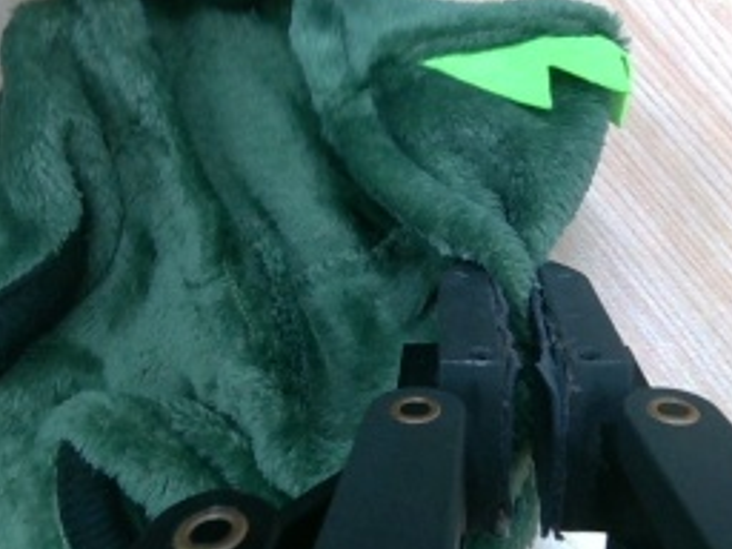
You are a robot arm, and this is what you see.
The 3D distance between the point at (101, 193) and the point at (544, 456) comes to 11.0 centimeters.
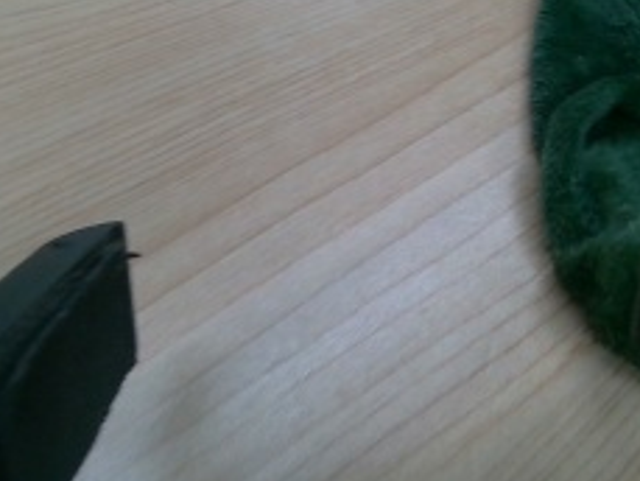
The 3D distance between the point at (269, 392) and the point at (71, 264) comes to 6.4 centimeters.
